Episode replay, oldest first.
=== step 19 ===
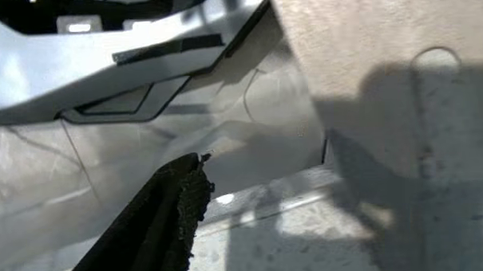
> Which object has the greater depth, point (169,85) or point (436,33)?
point (169,85)
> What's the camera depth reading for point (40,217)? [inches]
22 inches
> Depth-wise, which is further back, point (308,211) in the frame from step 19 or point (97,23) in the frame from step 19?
point (97,23) in the frame from step 19
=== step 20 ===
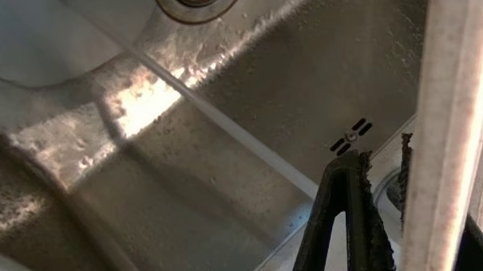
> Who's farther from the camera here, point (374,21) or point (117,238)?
point (374,21)
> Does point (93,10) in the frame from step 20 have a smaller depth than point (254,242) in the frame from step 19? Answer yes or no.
no
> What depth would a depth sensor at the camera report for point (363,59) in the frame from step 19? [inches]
6 inches
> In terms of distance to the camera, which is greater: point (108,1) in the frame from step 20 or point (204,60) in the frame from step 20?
point (204,60) in the frame from step 20
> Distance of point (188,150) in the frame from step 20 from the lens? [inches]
21 inches
